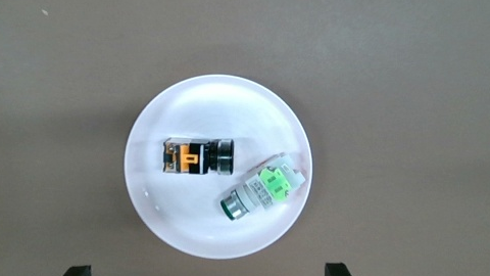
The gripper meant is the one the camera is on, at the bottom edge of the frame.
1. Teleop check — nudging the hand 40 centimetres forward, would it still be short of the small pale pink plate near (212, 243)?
No
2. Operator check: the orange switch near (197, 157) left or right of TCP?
left
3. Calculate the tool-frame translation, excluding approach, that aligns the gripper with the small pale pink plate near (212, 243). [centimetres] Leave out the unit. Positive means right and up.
[-0.9, -8.6]
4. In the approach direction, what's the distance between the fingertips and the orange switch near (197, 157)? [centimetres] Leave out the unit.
20.4
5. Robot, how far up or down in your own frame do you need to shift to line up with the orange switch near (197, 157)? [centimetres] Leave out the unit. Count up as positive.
+0.8
